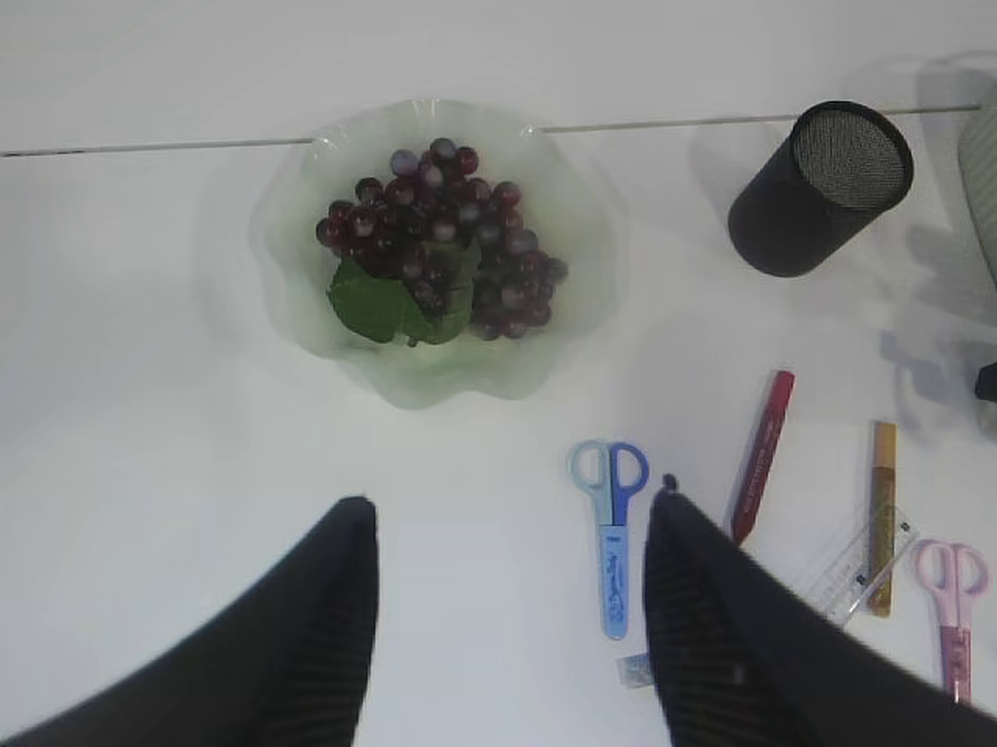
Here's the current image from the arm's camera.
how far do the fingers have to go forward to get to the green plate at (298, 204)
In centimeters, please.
38.8 centimeters
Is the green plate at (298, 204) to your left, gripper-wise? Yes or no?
yes
